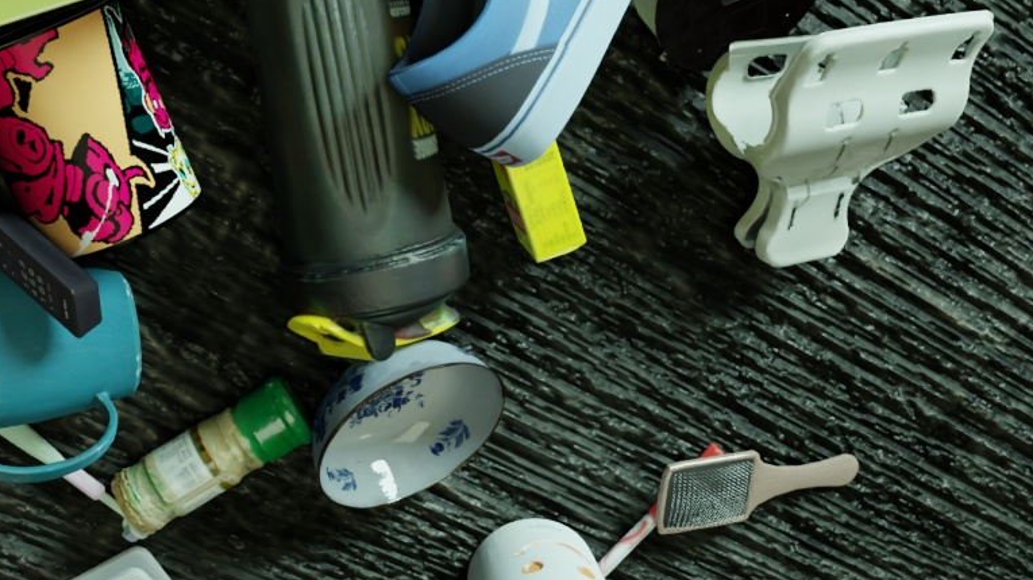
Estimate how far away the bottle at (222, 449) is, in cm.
67.5
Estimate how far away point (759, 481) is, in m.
0.741
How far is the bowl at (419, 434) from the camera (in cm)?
66.8
